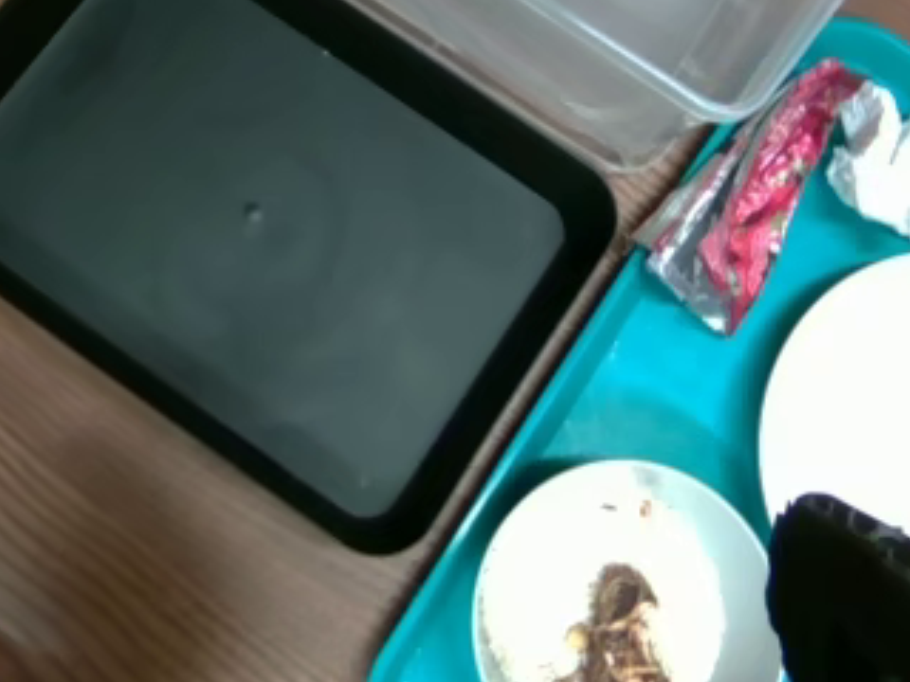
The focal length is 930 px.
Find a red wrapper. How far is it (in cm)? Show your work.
Pixel: (715, 231)
Endpoints: (677, 294), (833, 60)
Size in the image = √((833 − 677)² + (294 − 60)²) = 281 px
Actual size ≈ 12.9 cm
Depth = focal length × actual size ÷ size in the image = 930 × 12.9 ÷ 281 = 42.7 cm
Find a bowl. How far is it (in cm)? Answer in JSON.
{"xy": [621, 512], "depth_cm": 38.3}
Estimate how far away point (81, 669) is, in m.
0.372
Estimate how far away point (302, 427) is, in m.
0.396
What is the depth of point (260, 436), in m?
0.395
